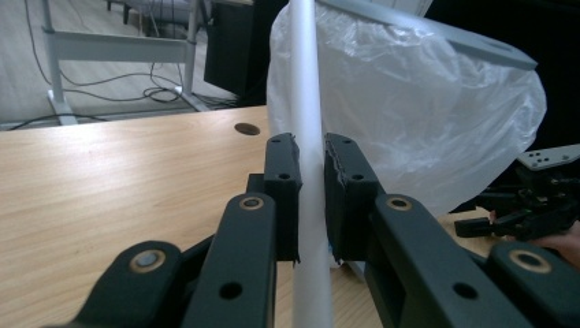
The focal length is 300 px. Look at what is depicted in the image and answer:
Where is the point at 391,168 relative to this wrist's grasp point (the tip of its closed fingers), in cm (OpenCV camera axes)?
(6.3, 0.1, 10.0)

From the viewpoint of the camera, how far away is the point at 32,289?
231mm

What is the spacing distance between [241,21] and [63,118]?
1.074 metres

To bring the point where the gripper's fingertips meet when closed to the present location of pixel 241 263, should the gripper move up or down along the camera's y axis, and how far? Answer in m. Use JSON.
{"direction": "down", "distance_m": 0.017}

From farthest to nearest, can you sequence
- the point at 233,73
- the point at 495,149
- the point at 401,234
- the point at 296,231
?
the point at 233,73
the point at 495,149
the point at 296,231
the point at 401,234

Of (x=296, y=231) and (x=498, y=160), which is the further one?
(x=498, y=160)

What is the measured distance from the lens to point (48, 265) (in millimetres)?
249

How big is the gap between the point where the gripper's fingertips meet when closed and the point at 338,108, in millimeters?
110

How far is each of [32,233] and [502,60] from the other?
410 millimetres

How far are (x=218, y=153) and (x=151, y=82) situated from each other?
2006mm

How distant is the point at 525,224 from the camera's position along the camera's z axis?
35.0 centimetres

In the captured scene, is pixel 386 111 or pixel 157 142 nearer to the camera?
pixel 386 111

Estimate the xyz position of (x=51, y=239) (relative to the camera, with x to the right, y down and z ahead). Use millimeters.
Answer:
(-218, 69, 269)

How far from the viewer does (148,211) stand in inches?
12.87

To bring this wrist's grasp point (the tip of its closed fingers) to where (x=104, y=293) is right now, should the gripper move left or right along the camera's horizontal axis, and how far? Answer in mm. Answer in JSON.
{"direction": "left", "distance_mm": 42}

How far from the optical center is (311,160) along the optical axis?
4.17 inches

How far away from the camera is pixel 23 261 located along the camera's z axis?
24.6 cm

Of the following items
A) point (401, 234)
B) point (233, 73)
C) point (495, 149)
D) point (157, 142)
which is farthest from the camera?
point (233, 73)

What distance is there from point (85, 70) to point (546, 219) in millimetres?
2541

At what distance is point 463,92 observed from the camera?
19.1cm

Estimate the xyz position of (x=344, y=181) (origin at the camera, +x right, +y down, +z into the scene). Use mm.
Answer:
(15, 5, 84)

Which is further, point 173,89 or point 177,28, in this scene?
point 177,28

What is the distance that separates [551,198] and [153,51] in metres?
1.983

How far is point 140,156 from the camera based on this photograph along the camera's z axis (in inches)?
15.93

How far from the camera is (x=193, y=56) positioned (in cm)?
196.0

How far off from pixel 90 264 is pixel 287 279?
180mm

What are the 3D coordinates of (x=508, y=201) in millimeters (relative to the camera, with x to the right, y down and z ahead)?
(300, 51, 405)
